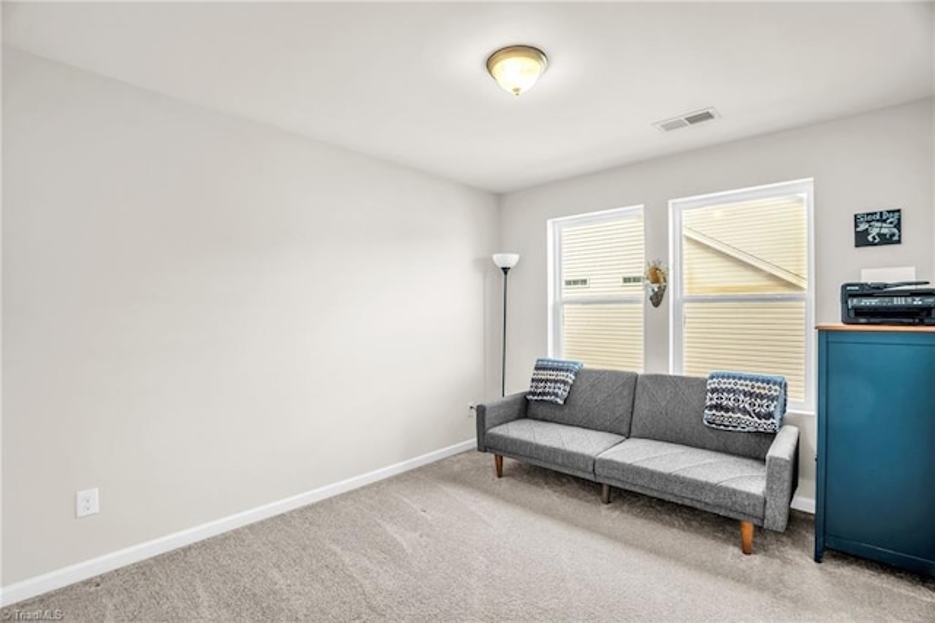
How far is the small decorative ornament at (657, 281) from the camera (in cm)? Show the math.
Edge pixels: (656, 260), (656, 308)
True span ≈ 37.2 cm
Apparent span = 308 − 260 = 48 px
Focal length ≈ 470 px
Depth = focal length × true span / apparent span = 470 × 37.2 / 48 = 364.2 cm
